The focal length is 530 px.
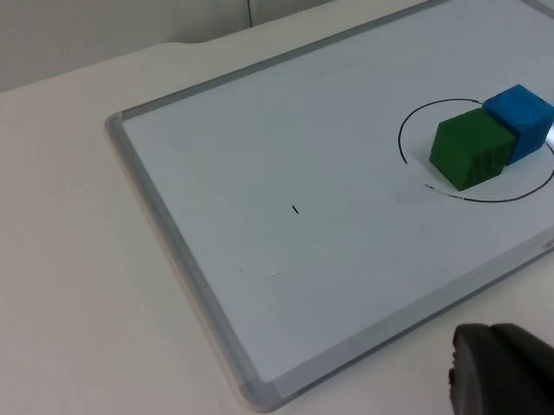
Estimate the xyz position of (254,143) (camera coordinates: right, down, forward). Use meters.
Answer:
(-0.028, -0.079, 0.573)

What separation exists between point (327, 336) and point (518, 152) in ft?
0.867

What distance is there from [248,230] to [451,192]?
7.79 inches

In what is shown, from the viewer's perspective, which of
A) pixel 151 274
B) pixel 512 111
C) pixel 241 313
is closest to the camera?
pixel 241 313

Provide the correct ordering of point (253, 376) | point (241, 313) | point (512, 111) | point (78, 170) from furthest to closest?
point (78, 170), point (512, 111), point (241, 313), point (253, 376)

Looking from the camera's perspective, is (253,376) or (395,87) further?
(395,87)

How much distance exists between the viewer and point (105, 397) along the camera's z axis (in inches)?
15.74

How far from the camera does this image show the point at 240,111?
2.001 feet

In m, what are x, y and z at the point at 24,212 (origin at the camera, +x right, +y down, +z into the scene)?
(-0.252, -0.005, 0.528)

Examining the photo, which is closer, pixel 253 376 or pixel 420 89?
pixel 253 376

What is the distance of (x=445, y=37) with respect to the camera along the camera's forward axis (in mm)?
684

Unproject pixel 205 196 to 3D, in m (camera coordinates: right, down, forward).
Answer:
(-0.074, -0.020, 0.526)

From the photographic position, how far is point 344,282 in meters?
0.452

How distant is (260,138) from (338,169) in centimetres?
9.7

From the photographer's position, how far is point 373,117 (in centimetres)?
59.0

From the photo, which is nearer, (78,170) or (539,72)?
(78,170)

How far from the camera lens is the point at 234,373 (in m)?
0.404

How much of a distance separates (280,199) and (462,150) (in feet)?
0.568

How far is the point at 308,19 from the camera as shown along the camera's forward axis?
0.743 m

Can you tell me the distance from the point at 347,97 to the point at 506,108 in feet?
0.586

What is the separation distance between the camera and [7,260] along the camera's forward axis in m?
0.490

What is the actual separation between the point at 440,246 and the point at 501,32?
0.369 m

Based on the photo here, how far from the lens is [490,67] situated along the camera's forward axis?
63.7 cm
